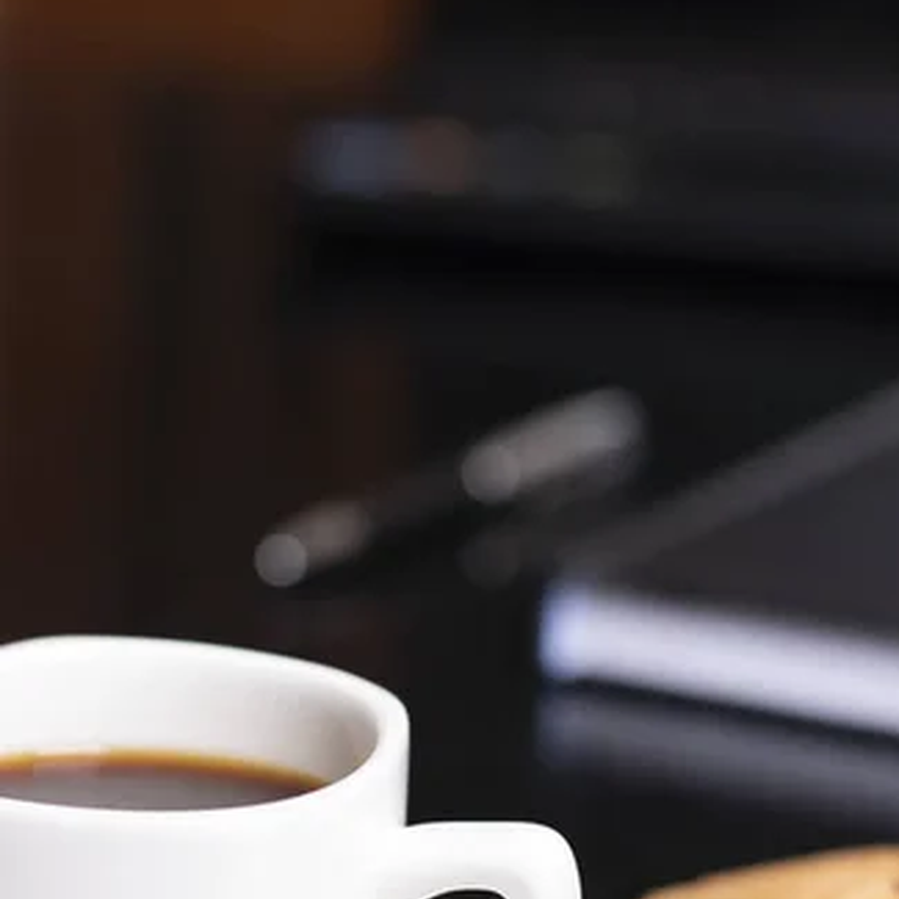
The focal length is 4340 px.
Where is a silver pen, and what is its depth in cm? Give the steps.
Position in the image: (463, 488)
Endpoints: (255, 568), (643, 419)
Apparent size = √((643 − 255)² + (568 − 419)²) = 416 px
Real size ≈ 8.3 cm
Depth = focal length × real size / apparent size = 4340 × 8.3 / 416 = 86.6 cm
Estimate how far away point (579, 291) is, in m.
1.120
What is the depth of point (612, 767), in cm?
70.2
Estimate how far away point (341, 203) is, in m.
1.127
